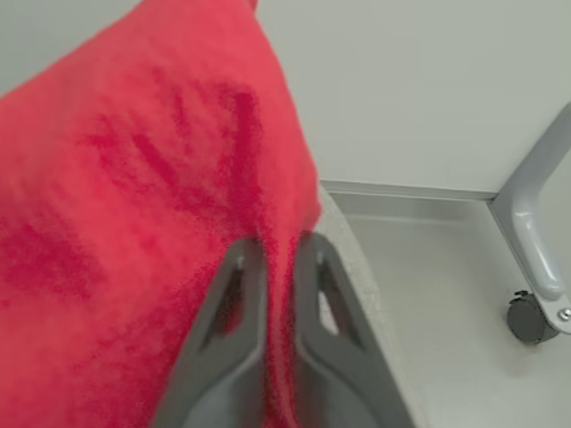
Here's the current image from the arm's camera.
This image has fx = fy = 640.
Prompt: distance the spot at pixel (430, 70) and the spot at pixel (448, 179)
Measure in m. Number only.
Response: 0.190

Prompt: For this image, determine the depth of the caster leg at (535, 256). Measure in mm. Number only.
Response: 795

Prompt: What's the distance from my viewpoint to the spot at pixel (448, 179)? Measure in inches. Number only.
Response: 32.5

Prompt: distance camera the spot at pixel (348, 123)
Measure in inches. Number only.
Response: 28.2

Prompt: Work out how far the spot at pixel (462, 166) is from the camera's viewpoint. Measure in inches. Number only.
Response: 32.1

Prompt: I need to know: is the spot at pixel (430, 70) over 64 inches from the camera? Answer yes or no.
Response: No

